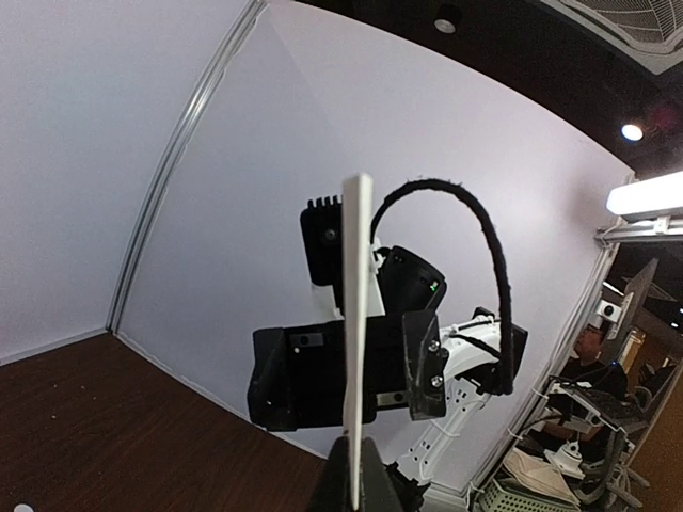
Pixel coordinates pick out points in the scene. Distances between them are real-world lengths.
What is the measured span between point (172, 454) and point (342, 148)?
68.9cm

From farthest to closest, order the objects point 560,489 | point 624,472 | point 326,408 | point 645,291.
point 624,472 → point 560,489 → point 645,291 → point 326,408

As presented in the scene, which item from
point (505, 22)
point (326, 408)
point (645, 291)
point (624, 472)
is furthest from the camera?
point (505, 22)

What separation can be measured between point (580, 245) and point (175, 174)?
0.965m

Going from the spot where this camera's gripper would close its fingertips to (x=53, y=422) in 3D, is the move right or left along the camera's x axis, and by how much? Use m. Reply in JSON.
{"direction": "left", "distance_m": 0.486}

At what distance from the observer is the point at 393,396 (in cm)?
21.9

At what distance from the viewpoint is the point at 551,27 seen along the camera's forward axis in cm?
170.6

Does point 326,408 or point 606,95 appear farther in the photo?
point 606,95

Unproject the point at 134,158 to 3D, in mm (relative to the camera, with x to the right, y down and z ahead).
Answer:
(-472, -237, 666)

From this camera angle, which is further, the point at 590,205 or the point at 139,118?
the point at 590,205

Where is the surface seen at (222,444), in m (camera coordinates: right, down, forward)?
(-0.250, 0.345, 0.612)

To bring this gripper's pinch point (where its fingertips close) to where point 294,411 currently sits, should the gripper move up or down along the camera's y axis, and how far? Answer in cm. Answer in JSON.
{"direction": "down", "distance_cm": 3.6}

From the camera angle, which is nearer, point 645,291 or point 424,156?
point 645,291

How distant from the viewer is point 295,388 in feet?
0.736

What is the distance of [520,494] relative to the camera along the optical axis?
662 mm

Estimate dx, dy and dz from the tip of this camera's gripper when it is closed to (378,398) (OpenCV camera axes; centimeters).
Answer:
(1.6, 3.0, 12.4)

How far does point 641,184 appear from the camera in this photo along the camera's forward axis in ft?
1.672

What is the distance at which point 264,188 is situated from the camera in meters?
0.764

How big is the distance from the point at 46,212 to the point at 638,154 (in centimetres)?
346.9

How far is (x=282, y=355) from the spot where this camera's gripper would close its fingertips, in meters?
0.116

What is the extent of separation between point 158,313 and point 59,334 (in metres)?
0.259

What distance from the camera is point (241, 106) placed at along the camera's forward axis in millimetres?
762

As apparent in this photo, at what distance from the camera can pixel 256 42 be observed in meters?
0.752

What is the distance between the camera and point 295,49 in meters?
0.744

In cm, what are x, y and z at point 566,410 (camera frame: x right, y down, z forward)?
(52.0, 34.6, 71.6)

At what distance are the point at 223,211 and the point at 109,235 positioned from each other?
0.277 m

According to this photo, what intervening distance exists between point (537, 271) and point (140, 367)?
3.000 ft
